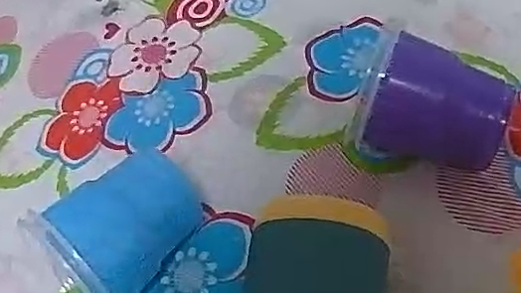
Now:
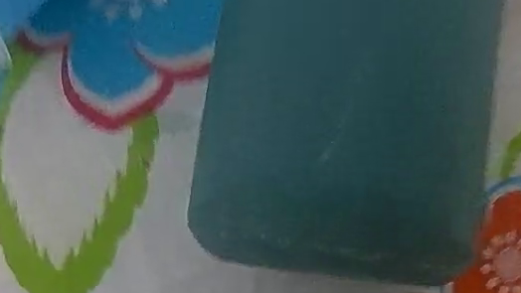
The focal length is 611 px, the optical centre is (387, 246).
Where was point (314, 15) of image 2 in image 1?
out of view
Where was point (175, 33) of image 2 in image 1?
out of view
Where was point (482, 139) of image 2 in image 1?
out of view
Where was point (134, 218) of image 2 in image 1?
out of view
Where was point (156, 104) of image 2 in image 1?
out of view
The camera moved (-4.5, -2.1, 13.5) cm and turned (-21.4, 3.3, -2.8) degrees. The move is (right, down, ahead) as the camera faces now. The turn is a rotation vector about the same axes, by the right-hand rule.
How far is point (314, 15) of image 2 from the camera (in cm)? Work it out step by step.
Same point in image 1: out of view, so can't triangulate
Depth ≈ 11.4 cm
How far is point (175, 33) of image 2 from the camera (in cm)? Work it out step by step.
Same point in image 1: out of view, so can't triangulate
Depth ≈ 16.5 cm
